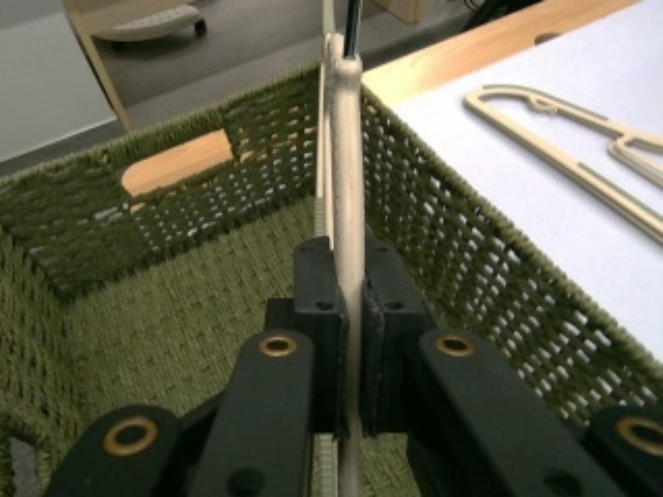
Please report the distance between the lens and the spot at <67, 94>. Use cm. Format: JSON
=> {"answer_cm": 122.4}
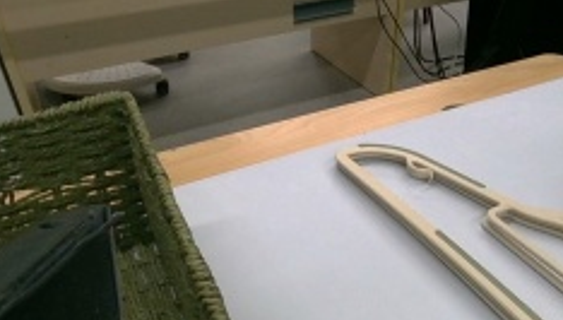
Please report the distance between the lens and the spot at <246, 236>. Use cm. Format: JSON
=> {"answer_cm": 40.5}
